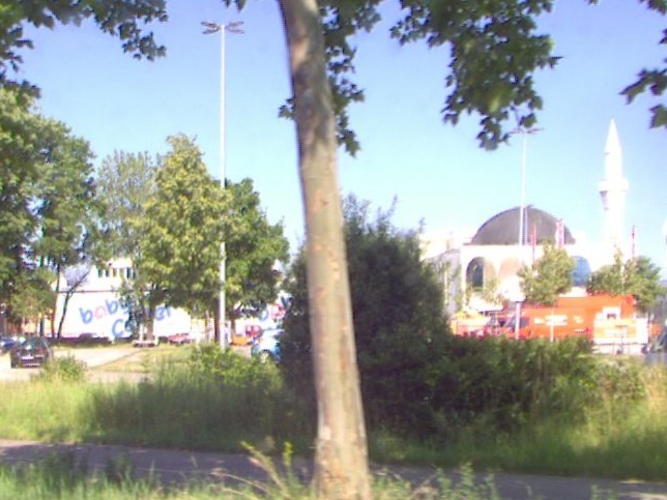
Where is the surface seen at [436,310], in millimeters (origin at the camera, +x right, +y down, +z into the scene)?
(1527, 899, 15669)

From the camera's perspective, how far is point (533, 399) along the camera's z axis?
46.2 ft

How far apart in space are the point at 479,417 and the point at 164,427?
15.2 ft

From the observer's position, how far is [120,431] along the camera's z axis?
1529cm

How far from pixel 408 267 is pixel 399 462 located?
3.30 meters

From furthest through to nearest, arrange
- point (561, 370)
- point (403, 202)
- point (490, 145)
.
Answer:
1. point (403, 202)
2. point (561, 370)
3. point (490, 145)

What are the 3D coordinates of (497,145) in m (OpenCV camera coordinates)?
(1.54, -0.94, 10.06)

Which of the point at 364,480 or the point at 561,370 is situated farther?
the point at 561,370

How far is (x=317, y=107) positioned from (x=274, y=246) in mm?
34337

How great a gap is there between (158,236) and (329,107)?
19504 millimetres

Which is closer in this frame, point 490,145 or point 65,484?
point 65,484

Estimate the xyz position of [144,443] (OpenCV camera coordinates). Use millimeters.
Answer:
(-2773, 2713, 14522)

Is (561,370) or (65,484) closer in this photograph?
(65,484)

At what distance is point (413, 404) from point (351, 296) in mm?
7734

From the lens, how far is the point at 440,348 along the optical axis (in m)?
14.1

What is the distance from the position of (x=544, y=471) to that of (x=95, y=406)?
795 centimetres

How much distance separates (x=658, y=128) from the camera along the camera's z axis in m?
7.43

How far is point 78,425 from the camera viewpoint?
634 inches

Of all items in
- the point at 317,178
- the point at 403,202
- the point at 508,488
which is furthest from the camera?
the point at 403,202

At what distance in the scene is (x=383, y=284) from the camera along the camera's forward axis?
594 inches

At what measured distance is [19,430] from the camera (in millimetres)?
15791

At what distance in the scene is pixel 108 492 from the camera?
7.68 meters

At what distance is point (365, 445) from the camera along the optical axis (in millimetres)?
6469
